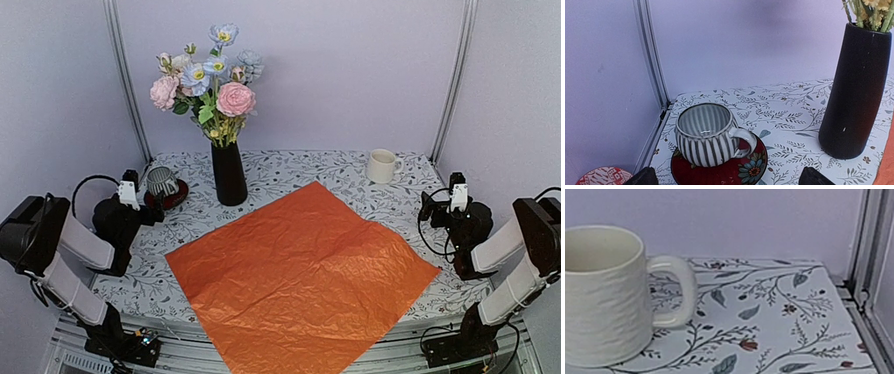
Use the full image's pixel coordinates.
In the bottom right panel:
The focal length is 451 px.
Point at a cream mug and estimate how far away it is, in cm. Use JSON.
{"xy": [593, 296], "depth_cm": 31.6}
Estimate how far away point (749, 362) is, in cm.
35.8
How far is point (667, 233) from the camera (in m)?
0.51
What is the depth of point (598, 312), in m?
0.32
